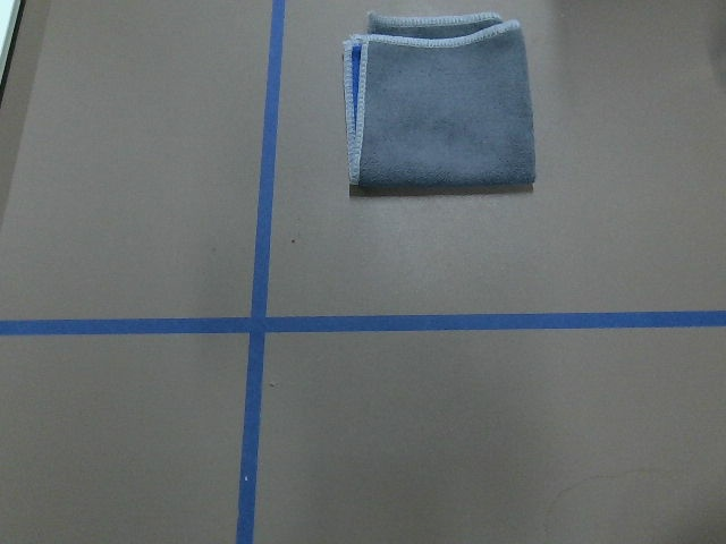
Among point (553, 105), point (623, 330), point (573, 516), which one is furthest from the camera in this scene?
point (553, 105)

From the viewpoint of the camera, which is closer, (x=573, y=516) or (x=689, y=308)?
(x=573, y=516)

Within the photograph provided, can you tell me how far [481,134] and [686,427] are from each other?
0.222 metres

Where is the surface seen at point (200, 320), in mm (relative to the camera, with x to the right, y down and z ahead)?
(-107, 32, 341)

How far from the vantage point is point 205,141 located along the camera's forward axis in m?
0.377

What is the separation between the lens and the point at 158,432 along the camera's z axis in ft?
1.058

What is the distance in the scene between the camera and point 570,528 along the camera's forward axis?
298mm

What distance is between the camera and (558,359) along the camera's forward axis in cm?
32.4

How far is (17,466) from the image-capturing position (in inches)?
12.62

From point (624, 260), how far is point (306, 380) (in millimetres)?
218

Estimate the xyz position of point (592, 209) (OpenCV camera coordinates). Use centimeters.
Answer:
(15.2, -4.1, 35.0)

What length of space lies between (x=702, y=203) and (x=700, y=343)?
95mm

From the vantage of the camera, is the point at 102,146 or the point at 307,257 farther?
the point at 102,146

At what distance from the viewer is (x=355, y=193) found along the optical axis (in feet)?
1.184

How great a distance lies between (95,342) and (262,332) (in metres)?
0.109

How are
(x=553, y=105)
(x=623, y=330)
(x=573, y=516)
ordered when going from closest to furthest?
(x=573, y=516) → (x=623, y=330) → (x=553, y=105)

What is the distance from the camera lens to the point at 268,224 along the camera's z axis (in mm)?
357

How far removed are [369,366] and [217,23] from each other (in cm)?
28.8

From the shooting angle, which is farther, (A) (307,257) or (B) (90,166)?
(B) (90,166)

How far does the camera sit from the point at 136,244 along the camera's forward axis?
357 mm

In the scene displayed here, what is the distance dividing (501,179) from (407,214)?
0.219 feet

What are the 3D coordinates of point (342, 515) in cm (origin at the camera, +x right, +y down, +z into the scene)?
(-1.3, 14.3, 30.5)

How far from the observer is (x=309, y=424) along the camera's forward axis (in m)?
0.320
